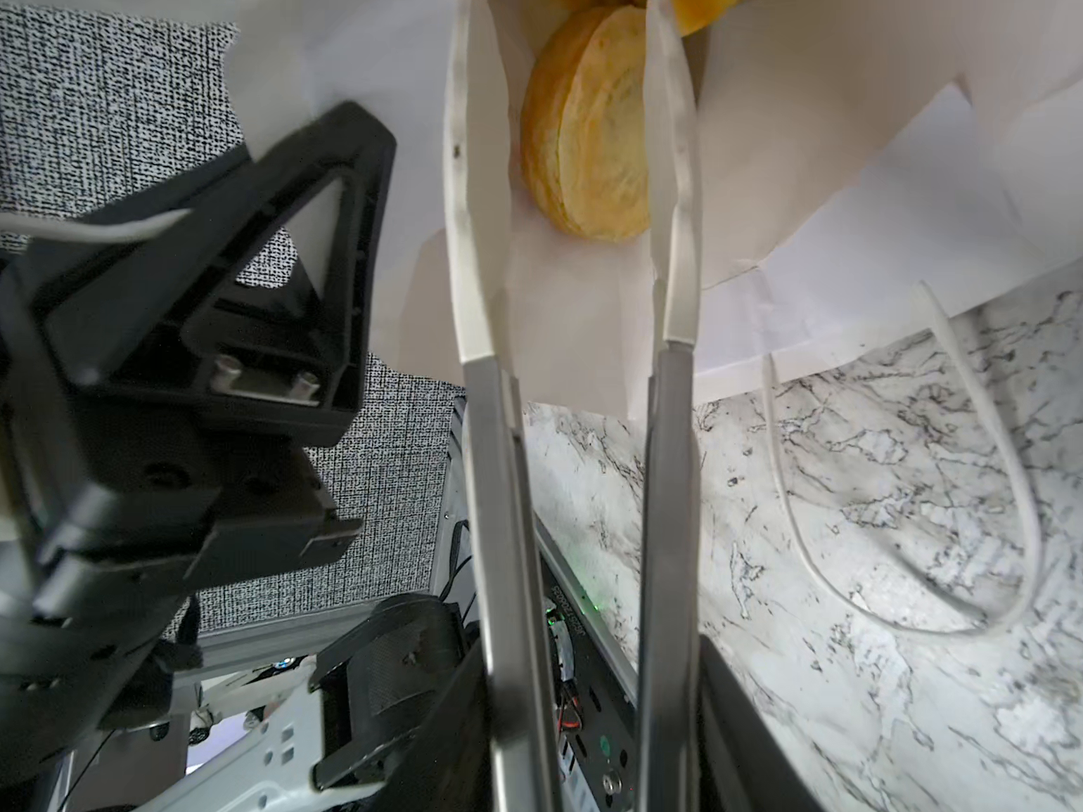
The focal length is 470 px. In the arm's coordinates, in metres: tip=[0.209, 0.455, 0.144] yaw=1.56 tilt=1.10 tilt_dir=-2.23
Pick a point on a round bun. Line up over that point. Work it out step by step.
Round bun: pixel (594, 133)
Spot straight below the gripper: (903, 569)
Error right in the image ≈ -0.046 m
Error up in the image ≈ 0.141 m
Image right, in the arm's axes = (cos(yaw), sin(yaw)) = (cos(1.56), sin(1.56)) = (0.011, 1.000)
Image up, in the arm's axes = (-sin(yaw), cos(yaw)) = (-1.000, 0.011)
Move = error right × image right + error up × image up = -0.046 × (0.011, 1.000) + 0.141 × (-1.000, 0.011) = (-0.142, -0.044) m
Goal = tip + move = (0.209, 0.455) + (-0.142, -0.044) = (0.067, 0.411) m
Distance to move = √((-0.142)² + (-0.044)²) = 0.149 m
Already lined up (within 0.02 m)? 0.149 ≥ 0.02, so no
